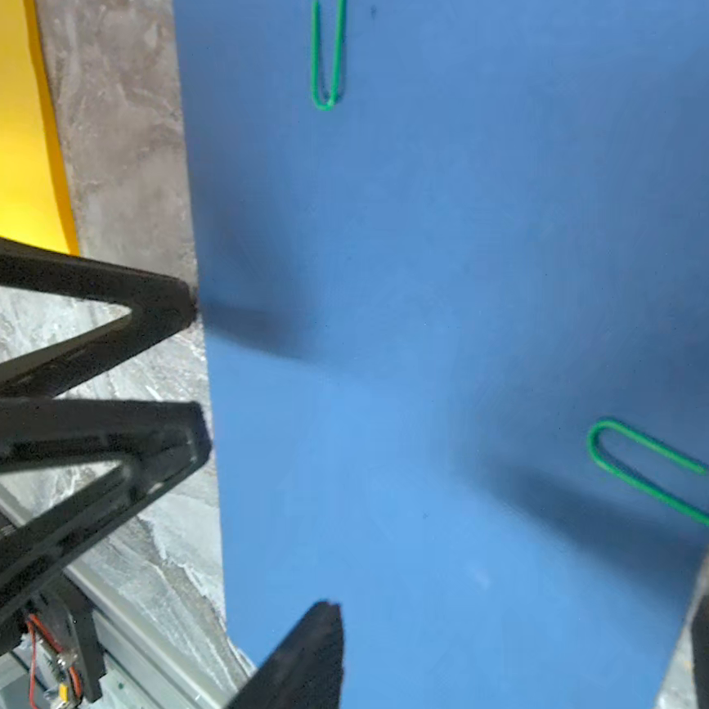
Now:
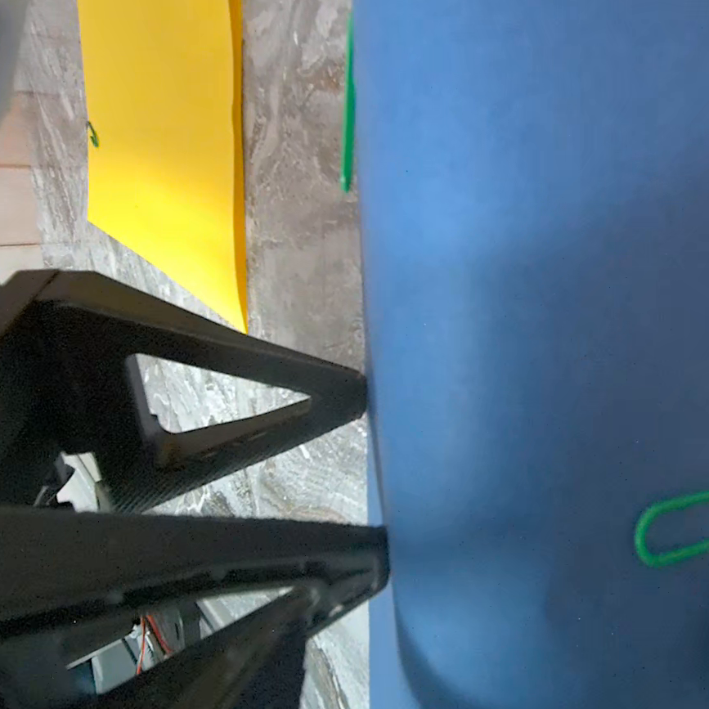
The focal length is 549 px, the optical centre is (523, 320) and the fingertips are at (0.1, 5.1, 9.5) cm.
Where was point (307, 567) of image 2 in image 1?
[109, 440]
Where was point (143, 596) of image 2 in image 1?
out of view
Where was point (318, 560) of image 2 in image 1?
[121, 433]
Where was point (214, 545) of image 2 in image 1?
out of view
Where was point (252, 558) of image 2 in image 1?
[39, 432]
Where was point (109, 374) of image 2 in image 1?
out of view
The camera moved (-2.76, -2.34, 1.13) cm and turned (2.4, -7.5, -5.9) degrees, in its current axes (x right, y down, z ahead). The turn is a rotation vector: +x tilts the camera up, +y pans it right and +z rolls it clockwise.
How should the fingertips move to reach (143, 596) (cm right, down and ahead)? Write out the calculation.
In image 1: out of view, so can't triangulate
Depth by eye ~ 8.9 cm
Right of the camera ~ -6.1 cm
Down from the camera ~ 4.2 cm
Offset = (right, down, depth) - fingertips = (-6.1, 4.2, 8.9) - (0.1, 5.1, 9.5) = (-6.2, -0.9, -0.6) cm
If I closed now, would that point be between the fingertips? no
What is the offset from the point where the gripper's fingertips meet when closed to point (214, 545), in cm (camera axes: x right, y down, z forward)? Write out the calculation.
In image 1: out of view, so can't triangulate
Depth by eye ~ 9.2 cm
Right of the camera ~ -5.2 cm
Down from the camera ~ 3.5 cm
Offset = (right, down, depth) - fingertips = (-5.2, 3.5, 9.2) - (0.1, 5.1, 9.5) = (-5.3, -1.6, -0.3) cm
If I closed now, would that point be between the fingertips? no
